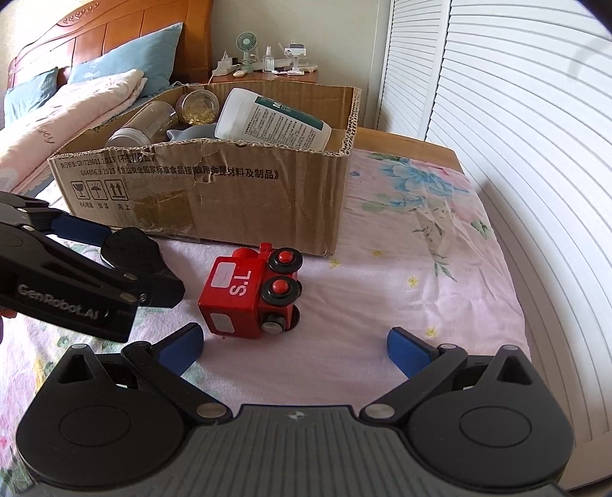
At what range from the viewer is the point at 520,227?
0.31m

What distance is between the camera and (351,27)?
3.332 feet

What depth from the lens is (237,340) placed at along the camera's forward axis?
0.15 meters

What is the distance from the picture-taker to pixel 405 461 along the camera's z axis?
0.132 ft

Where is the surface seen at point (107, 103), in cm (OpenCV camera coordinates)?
(-66.5, -56.5, 72.4)

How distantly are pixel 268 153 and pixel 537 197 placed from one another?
0.36m

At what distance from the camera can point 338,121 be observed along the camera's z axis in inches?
13.37

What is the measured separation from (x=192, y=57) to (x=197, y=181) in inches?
50.82

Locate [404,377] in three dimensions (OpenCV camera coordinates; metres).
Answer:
(0.057, 0.060, 0.133)

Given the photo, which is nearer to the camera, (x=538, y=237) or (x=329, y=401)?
(x=329, y=401)

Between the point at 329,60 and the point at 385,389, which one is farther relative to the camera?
the point at 329,60

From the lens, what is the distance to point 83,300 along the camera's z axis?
0.08m

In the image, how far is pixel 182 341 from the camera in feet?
0.36

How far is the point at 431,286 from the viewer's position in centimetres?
17.5

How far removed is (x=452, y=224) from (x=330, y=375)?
171mm

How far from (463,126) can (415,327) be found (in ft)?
1.67

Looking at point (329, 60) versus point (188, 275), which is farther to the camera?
point (329, 60)
